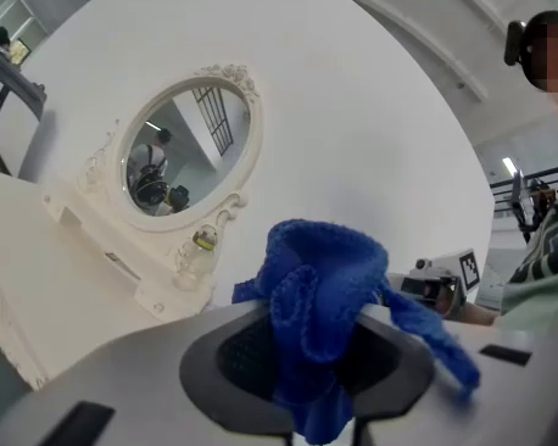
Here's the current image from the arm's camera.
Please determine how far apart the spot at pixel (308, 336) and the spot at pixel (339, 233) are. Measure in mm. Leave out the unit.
55
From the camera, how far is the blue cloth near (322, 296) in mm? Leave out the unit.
86
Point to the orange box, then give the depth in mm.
Not found.
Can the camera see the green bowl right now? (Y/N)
N.
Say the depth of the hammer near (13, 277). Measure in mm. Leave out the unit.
No hammer in this image.
